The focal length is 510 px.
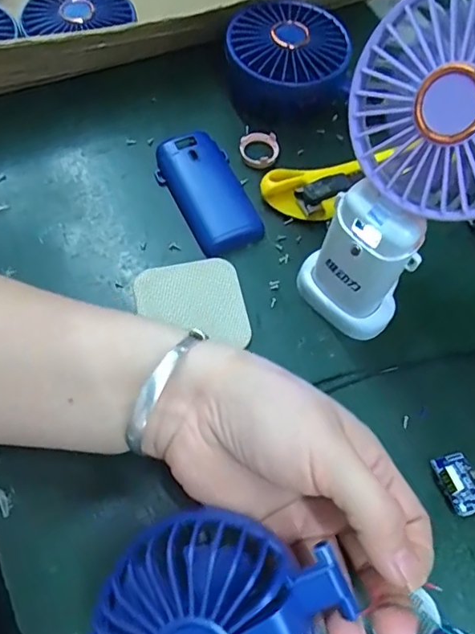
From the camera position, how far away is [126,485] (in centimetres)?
26.8

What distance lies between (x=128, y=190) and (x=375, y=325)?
189 millimetres

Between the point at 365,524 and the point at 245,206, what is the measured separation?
221 mm

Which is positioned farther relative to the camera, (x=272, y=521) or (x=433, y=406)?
(x=433, y=406)

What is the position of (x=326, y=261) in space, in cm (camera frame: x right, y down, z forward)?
(5.0, -3.1, 28.6)

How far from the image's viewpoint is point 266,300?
0.325 metres

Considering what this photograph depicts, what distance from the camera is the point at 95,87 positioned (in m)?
0.394

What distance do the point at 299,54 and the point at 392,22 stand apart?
0.561 feet

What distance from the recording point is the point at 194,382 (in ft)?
0.699

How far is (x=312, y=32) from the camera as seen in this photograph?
36.4 centimetres

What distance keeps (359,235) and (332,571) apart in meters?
0.152

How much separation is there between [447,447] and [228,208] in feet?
0.648

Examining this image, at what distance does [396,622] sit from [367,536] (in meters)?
0.036

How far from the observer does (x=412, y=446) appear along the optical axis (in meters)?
0.288

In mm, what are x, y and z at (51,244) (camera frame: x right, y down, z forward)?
(-119, -46, 329)

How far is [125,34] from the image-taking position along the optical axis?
358mm

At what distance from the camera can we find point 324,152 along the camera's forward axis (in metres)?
0.386

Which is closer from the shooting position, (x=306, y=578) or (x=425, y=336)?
(x=306, y=578)

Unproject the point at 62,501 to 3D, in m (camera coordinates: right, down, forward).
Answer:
(-0.091, 0.096, 0.266)

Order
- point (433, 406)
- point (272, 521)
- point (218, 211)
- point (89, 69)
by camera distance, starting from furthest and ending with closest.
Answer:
point (89, 69), point (218, 211), point (433, 406), point (272, 521)

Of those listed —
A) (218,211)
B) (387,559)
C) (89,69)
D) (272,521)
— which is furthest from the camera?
(89,69)

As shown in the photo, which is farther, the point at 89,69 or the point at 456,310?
the point at 89,69

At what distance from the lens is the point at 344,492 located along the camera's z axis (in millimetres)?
194
